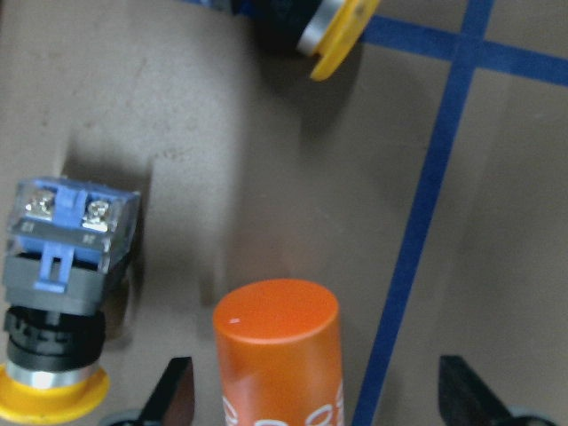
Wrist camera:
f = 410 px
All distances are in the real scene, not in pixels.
The estimated distance from the spot at pixel [20, 30] to the spot at pixel [276, 128] is 9.1cm.
The actual distance between the spot at pixel [388, 367] and the spot at pixel [82, 201] is close to 14.9cm.
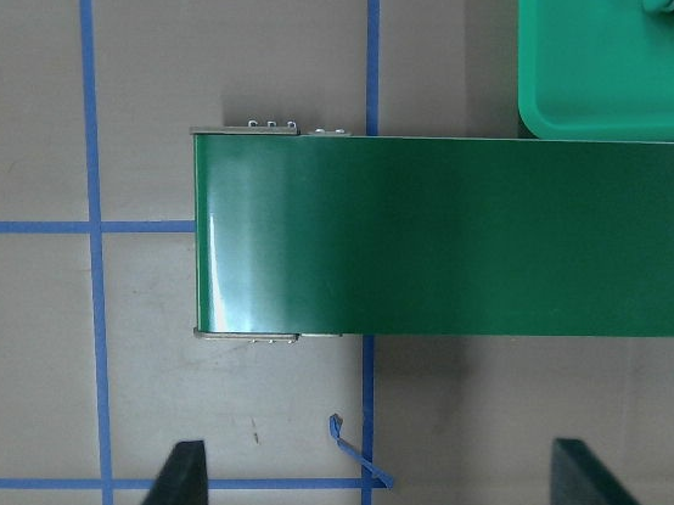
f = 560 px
The estimated distance from the spot at pixel [437, 274] to the spot at pixel [600, 248] is 12.5cm.
The actual distance between the spot at pixel [541, 184] and the spot at pixel [617, 138] is close to 10.0cm.
